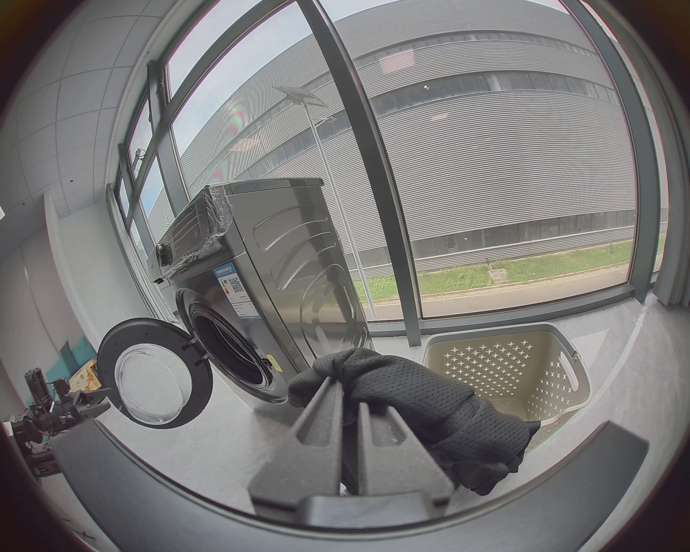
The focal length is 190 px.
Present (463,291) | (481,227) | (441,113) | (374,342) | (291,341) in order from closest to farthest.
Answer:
(291,341), (441,113), (481,227), (463,291), (374,342)

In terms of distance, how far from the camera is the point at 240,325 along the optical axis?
349mm

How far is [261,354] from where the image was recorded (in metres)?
0.395

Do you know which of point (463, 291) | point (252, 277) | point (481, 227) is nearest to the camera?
point (252, 277)

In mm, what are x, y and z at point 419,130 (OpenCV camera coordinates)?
(289, -564, 582)

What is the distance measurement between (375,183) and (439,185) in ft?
0.905

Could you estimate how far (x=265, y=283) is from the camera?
1.046 ft

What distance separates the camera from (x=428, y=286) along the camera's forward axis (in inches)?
35.03

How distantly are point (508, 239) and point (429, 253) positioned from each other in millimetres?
368

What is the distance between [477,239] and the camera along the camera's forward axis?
70.2 centimetres

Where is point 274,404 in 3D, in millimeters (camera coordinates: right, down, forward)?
(-246, 450, 547)

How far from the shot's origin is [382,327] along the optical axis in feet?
3.363

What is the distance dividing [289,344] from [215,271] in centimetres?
19.5

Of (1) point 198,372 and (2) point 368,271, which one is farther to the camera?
(2) point 368,271

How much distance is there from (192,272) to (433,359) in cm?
63.7

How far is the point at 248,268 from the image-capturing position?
11.38 inches

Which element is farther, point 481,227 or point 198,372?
point 481,227

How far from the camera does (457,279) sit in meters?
0.816

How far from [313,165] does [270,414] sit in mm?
1136

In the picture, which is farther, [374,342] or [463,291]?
[374,342]

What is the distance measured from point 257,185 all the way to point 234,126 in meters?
0.981

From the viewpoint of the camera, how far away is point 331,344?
0.483 m

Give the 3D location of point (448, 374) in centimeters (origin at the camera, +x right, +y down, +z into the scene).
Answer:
(32.2, 30.8, 49.7)
